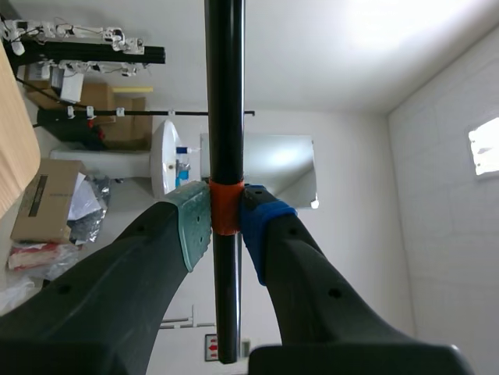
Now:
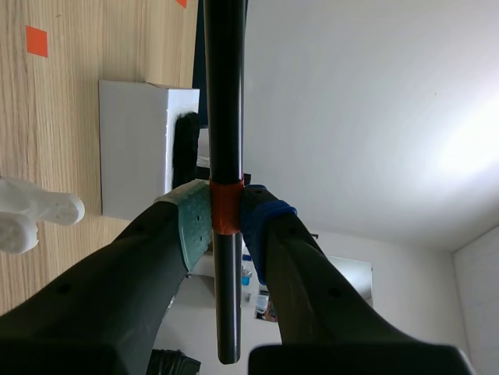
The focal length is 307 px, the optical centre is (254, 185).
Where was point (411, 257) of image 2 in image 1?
[349, 124]
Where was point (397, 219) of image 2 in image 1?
[335, 85]
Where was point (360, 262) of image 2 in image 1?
[300, 136]
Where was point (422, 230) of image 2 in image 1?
[361, 95]
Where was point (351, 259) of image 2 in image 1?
[292, 135]
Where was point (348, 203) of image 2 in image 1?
[283, 72]
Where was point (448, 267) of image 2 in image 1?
[383, 129]
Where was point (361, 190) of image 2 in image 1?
[297, 53]
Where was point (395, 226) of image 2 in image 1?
[334, 94]
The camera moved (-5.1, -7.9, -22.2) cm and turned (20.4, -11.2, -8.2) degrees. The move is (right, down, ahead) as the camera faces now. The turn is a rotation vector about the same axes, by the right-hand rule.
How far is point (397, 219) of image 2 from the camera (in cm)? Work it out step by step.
Same point in image 1: (335, 85)
Lens distortion: small
Corrected for the turn = (335, 85) rotated by (-20.4, 11.2, 8.2) degrees = (405, 212)
Disparity in x = 405 - 397 = 8 px, too small to triangulate
Depth by eye ≈ 231.5 cm
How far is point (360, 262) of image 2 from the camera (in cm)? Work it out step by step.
Same point in image 1: (300, 136)
Lens distortion: small
Corrected for the turn = (300, 136) rotated by (-20.4, 11.2, 8.2) degrees = (364, 259)
Disparity in x = 364 - 360 = 4 px, too small to triangulate
Depth by eye ≈ 257.3 cm
